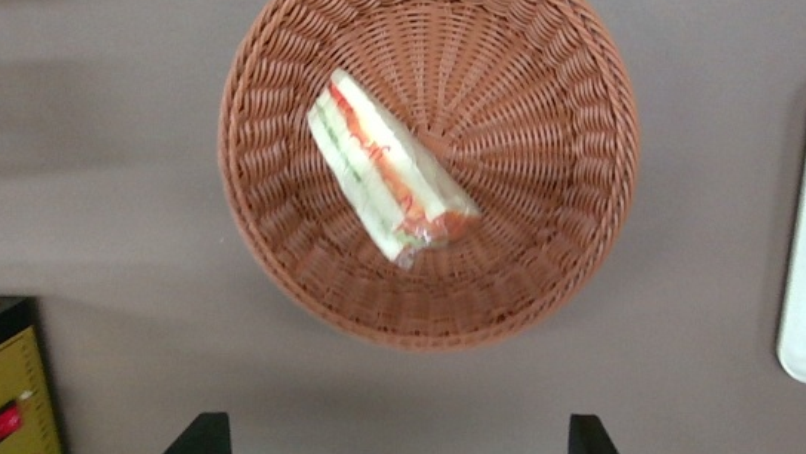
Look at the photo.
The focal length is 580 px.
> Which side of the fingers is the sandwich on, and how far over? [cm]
Left: 2.2 cm.
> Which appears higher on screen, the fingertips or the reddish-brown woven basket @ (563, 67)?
The reddish-brown woven basket @ (563, 67).
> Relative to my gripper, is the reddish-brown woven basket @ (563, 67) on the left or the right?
Right.
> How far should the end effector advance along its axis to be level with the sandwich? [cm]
20.8 cm.
